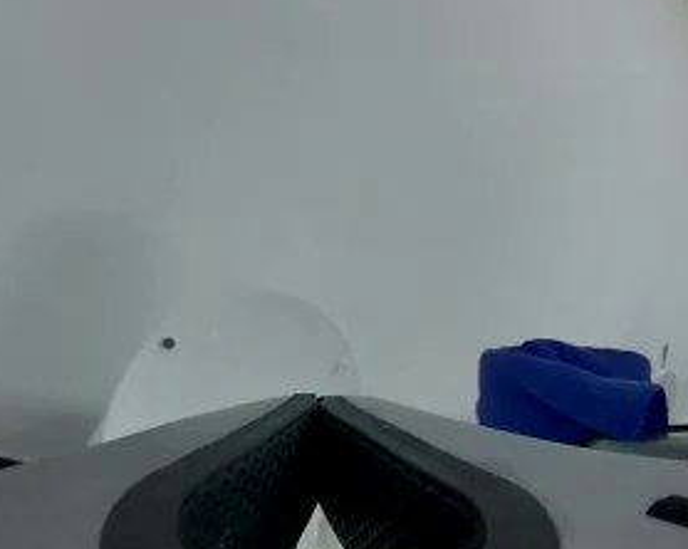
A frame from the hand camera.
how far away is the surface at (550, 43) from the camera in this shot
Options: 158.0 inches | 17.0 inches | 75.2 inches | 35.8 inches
35.8 inches
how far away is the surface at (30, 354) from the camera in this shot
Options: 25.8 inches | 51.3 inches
25.8 inches
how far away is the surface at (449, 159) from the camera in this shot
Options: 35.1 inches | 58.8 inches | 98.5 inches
35.1 inches
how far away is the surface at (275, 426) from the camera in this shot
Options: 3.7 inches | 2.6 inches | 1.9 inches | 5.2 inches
3.7 inches
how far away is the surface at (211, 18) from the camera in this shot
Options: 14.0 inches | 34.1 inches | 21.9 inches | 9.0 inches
21.9 inches
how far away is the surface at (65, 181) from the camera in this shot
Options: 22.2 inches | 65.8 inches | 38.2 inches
22.2 inches
